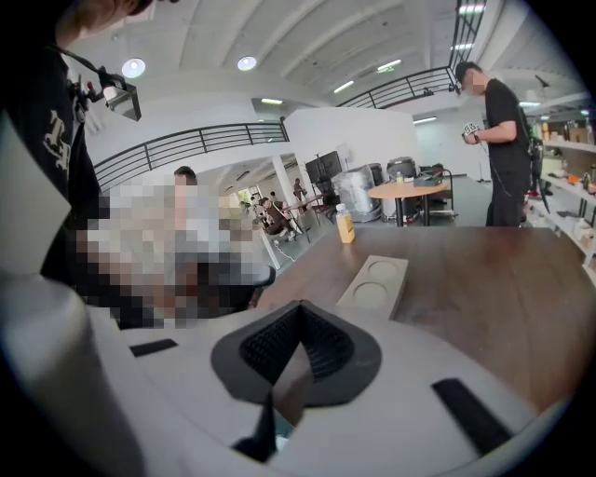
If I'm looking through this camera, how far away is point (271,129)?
Somewhere near 4.30 m.

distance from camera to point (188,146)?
Roughly 2.79 m.

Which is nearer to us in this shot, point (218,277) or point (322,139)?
The nearer one is point (218,277).

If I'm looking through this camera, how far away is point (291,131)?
Roughly 4.47 m from the viewpoint.

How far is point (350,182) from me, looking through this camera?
Its depth is about 2.48 m.

